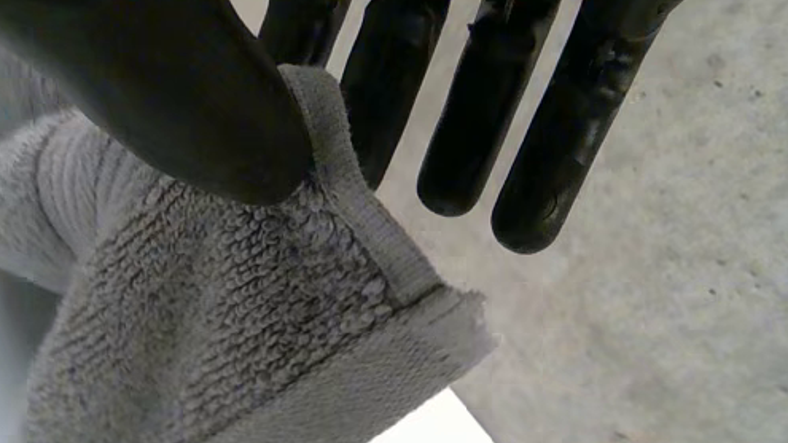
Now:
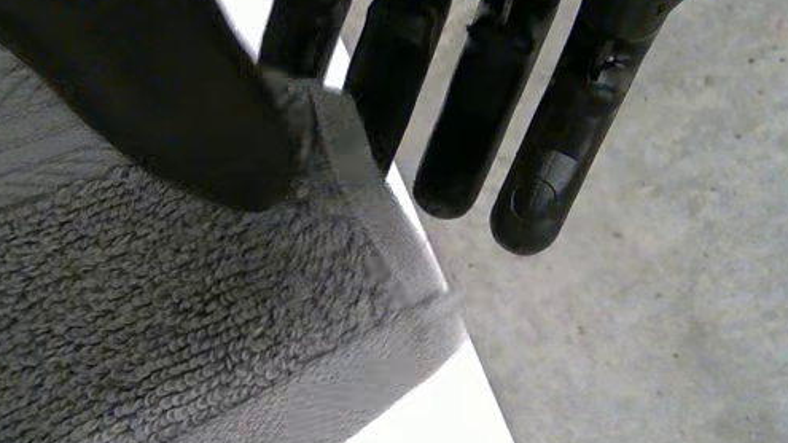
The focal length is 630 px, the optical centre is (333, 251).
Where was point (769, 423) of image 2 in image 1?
[661, 382]
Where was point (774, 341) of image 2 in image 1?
[646, 325]
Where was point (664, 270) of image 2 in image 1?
[561, 295]
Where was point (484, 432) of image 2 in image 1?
out of view
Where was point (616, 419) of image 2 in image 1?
[564, 410]
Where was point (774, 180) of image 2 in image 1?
[610, 215]
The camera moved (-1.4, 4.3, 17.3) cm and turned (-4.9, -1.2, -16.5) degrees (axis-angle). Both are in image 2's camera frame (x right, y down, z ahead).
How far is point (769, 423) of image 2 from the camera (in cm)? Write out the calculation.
In image 1: (661, 382)
Lens distortion: small
Without the rotation = (661, 382) rotated by (4.9, 1.2, 16.5) degrees = (628, 417)
Shift in x = 628 − 769 = -141 px
Pixels from centre = 628 − 333 = 295 px
Depth = (focal length × move right − pixels from centre × move ahead) / shift = (630 × (-1.4) − 295 × 17.3) / (-141) = (-882 − 5103.5) / (-141) = -5985.5 / (-141) = 42.5 cm
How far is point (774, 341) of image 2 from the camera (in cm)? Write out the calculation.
In image 1: (646, 325)
Lens distortion: small
Without the rotation = (646, 325) rotated by (4.9, 1.2, 16.5) degrees = (632, 359)
Shift in x = 632 − 774 = -142 px
Pixels from centre = 632 − 333 = 299 px
Depth = (focal length × move right − pixels from centre × move ahead) / shift = (630 × (-1.4) − 299 × 17.3) / (-142) = (-882 − 5172.7) / (-142) = -6054.7 / (-142) = 42.6 cm
